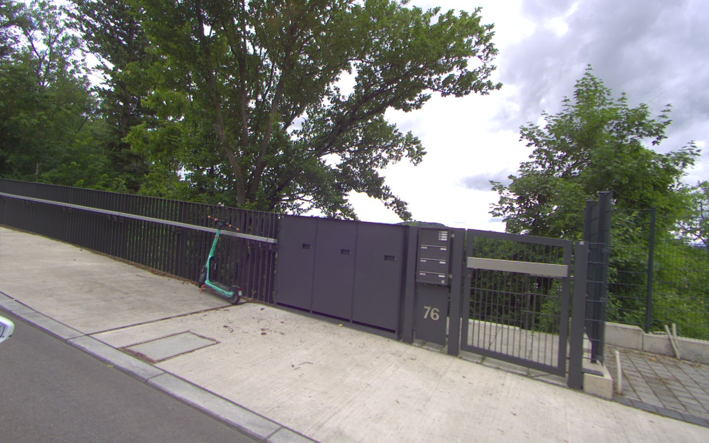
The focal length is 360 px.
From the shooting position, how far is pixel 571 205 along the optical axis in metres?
7.54

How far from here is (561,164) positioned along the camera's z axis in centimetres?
963

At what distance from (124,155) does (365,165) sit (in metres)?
16.6

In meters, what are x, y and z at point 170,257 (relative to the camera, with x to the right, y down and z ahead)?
(-3.80, 0.52, 7.44)

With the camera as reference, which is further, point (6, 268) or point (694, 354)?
point (6, 268)

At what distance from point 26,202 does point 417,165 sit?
10.6m

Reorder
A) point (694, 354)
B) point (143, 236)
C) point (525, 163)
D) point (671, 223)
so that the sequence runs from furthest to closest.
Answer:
point (525, 163)
point (671, 223)
point (143, 236)
point (694, 354)

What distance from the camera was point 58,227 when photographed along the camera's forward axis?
9140 millimetres

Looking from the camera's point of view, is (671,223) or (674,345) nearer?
(674,345)

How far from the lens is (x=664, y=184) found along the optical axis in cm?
883

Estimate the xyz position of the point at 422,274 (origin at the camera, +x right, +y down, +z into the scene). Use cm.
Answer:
(87, 54, 473)

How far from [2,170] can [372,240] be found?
2216cm

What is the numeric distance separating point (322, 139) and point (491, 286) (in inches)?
224

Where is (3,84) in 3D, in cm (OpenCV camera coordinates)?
(-1557, -626, 1611)

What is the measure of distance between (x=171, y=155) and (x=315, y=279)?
6437 mm

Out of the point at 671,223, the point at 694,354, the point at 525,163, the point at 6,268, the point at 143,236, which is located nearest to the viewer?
the point at 694,354

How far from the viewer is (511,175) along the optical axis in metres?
9.75

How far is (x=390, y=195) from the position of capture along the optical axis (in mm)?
9191

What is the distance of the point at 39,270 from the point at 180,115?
5.89 metres

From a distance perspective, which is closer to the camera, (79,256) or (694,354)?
(694,354)

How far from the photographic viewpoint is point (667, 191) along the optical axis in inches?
345

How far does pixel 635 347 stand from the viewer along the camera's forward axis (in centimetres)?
586

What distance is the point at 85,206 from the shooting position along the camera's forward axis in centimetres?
856
